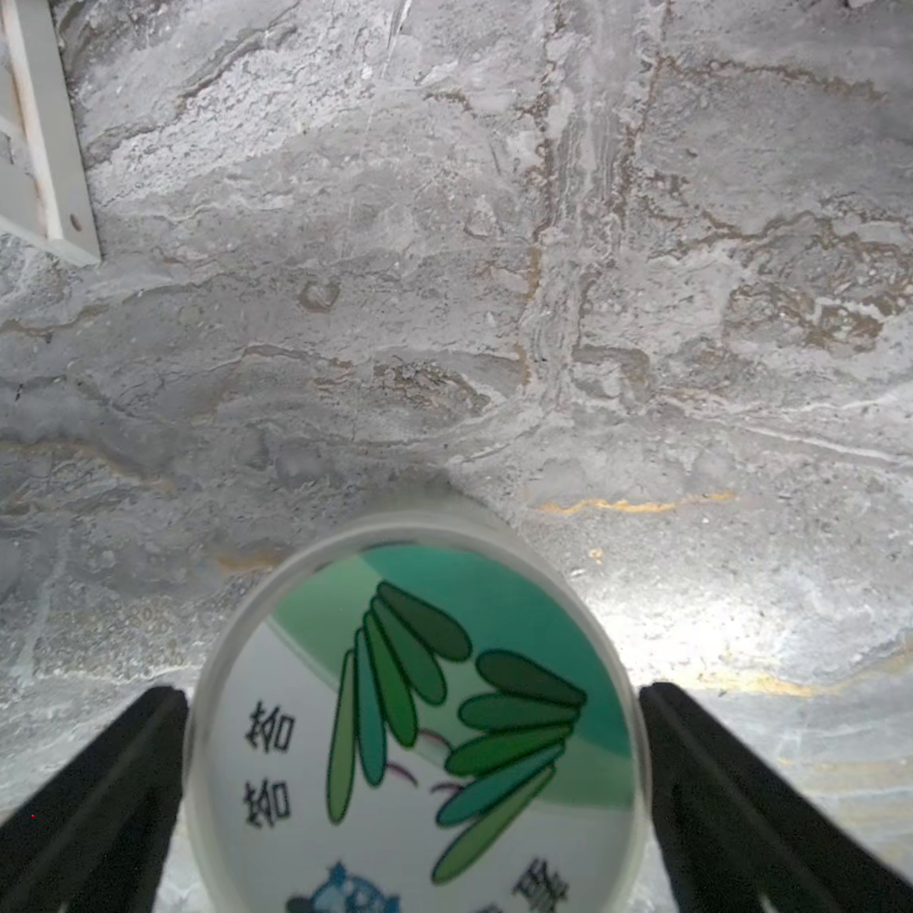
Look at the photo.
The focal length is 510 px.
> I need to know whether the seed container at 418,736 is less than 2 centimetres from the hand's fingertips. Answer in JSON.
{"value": true}
